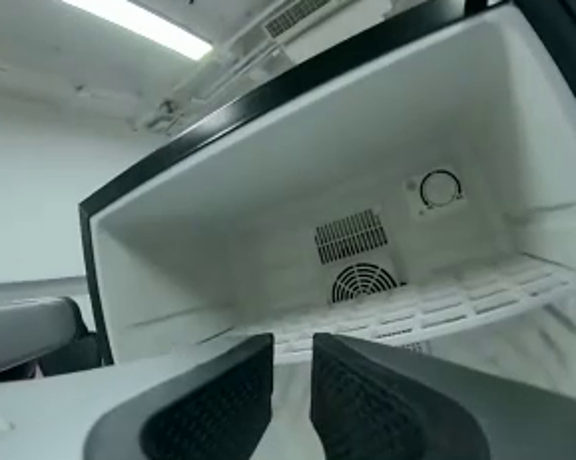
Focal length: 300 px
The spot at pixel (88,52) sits 219 cm from the camera.
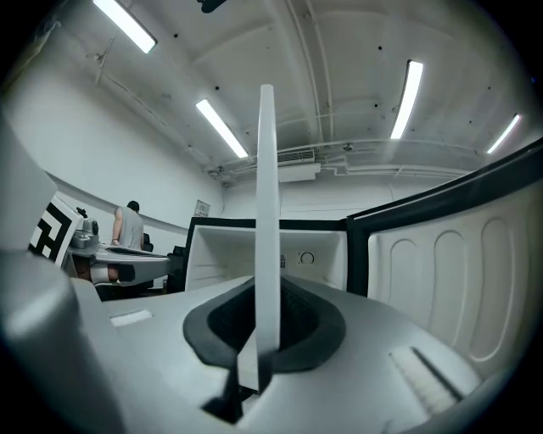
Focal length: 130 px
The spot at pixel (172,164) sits 233 cm from the camera.
